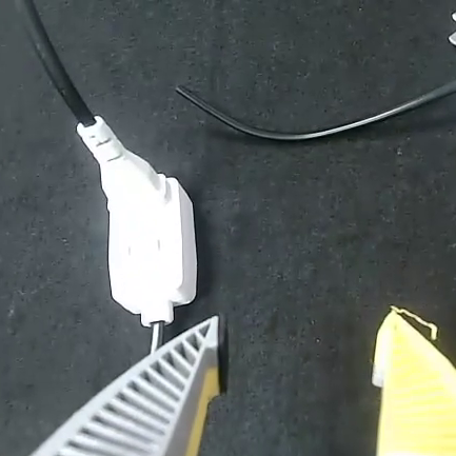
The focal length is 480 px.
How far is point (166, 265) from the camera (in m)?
0.17
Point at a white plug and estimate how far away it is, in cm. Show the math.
Pixel: (151, 225)
Endpoints: (131, 152), (167, 323)
Span in pixels = √((167 − 131)² + (323 − 152)²) = 175 px
Actual span ≈ 6.2 cm
Depth = focal length × actual span / span in pixels = 480 × 6.2 / 175 = 17.0 cm
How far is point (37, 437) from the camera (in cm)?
17.6
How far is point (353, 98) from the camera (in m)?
0.20
